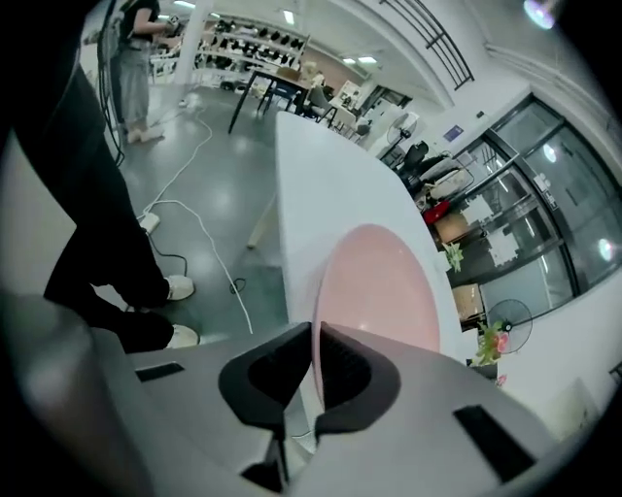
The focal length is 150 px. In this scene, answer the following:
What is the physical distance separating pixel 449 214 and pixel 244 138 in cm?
412.6

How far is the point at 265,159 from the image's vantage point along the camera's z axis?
1381 mm

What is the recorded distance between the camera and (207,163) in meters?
1.034

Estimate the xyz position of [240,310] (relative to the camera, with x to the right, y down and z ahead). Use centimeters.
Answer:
(-42.6, 32.8, 75.4)

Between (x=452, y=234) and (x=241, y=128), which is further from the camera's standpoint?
(x=452, y=234)

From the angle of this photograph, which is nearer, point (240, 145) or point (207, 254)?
point (207, 254)

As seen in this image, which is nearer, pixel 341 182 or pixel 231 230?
pixel 341 182

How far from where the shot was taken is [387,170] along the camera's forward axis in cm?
54.7

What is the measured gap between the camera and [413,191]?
9.079ft

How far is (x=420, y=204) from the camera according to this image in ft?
9.287

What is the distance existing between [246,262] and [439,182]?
3.332 metres

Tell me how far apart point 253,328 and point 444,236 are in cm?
391.0

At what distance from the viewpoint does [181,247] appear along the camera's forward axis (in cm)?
72.0

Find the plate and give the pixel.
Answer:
(375, 287)

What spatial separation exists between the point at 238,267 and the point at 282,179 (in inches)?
31.08

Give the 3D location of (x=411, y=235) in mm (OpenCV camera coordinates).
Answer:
(278, -49, 385)

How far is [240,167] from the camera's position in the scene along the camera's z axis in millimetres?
1181

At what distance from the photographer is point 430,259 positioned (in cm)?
39.7
